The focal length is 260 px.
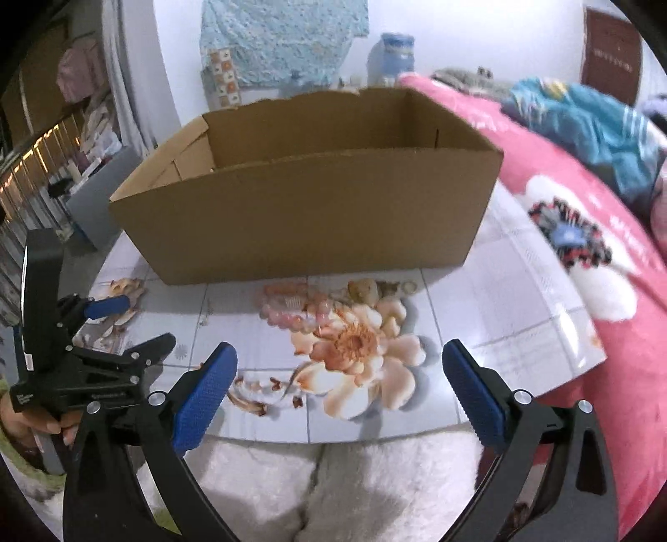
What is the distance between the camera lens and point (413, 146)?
0.297 m

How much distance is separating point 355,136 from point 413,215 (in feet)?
0.700

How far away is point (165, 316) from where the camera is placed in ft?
0.659

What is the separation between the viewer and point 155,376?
16.4cm

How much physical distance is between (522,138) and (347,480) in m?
0.592

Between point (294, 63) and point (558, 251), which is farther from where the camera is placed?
point (294, 63)

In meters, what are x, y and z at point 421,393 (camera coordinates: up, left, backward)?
(-0.080, -0.053, -0.153)

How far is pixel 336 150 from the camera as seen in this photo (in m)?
0.332

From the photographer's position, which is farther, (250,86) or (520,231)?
(250,86)

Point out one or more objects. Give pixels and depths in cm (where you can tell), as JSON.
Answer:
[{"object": "white fluffy cover", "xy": [375, 480], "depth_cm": 13.5}, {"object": "open cardboard box", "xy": [309, 225], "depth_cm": 17.1}, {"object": "pink bead bracelet", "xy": [292, 309]}, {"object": "pink flowered bed", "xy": [606, 295]}]

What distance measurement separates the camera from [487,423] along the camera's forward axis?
0.201 ft

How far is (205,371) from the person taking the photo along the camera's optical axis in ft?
0.259

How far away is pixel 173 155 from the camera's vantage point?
0.722 feet

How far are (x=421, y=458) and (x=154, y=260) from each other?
0.891 ft

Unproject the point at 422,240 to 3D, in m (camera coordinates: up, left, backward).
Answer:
(0.026, -0.061, -0.187)

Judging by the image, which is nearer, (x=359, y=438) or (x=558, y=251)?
(x=359, y=438)

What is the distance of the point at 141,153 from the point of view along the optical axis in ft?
4.022

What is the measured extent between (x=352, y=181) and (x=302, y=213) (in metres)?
0.039
